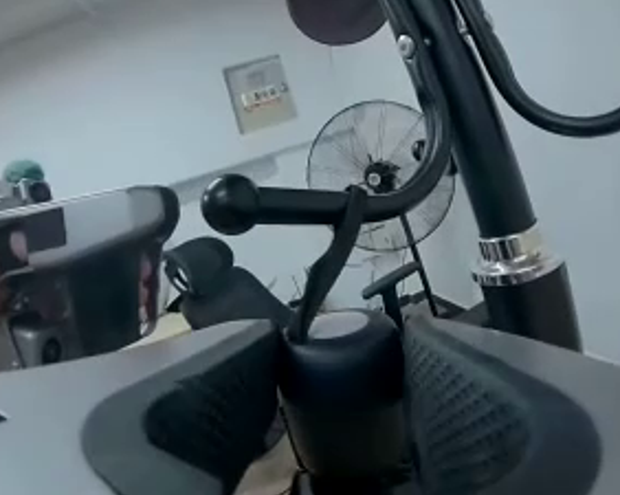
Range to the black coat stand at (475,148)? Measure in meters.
Somewhere near 0.15m.

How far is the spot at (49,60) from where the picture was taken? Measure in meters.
2.12m.

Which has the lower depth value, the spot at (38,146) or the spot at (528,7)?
The spot at (528,7) is closer.

